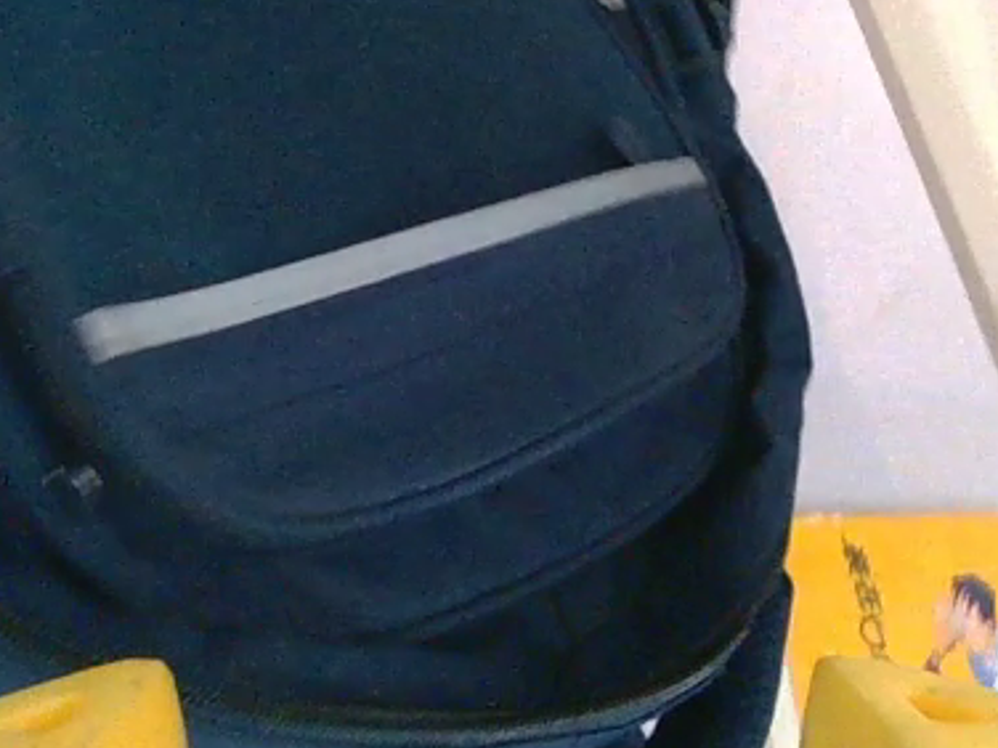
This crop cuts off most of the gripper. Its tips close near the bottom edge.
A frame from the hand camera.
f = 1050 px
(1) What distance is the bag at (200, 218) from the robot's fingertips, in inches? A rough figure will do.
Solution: 6
